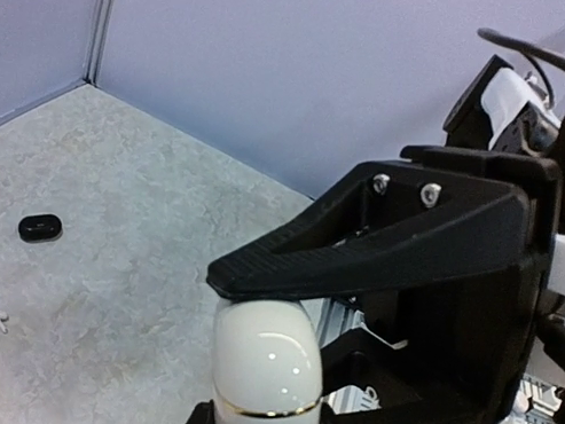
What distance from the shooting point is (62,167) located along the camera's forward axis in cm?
61.2

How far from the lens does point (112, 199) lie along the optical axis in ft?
2.011

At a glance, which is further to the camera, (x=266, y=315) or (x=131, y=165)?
(x=131, y=165)

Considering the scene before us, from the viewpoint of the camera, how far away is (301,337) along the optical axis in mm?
76

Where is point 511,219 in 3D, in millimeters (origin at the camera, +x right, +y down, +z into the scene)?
(60, 2, 90)

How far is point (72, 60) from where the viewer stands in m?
0.796

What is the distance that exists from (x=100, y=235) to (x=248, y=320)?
544 millimetres

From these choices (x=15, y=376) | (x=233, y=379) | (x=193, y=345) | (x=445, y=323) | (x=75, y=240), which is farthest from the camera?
(x=75, y=240)

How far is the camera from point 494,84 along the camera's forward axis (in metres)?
0.373

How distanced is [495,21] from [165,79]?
72.8 cm

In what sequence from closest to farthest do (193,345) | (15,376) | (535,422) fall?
(15,376) < (193,345) < (535,422)

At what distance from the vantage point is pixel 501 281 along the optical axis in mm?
101

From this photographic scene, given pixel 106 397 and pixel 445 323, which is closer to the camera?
pixel 445 323

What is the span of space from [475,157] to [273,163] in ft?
2.609

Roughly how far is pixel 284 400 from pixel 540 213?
0.091 m

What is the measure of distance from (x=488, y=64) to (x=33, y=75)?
0.843m

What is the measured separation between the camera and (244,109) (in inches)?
33.50

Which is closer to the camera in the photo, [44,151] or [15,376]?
[15,376]

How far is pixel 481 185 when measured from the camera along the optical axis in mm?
99

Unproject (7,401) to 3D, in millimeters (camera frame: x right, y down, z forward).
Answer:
(-302, 210, 321)

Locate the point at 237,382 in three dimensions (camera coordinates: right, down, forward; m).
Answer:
(-0.008, 0.031, 0.066)

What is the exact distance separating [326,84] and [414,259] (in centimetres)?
73.5

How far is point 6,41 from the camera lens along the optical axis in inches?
22.11
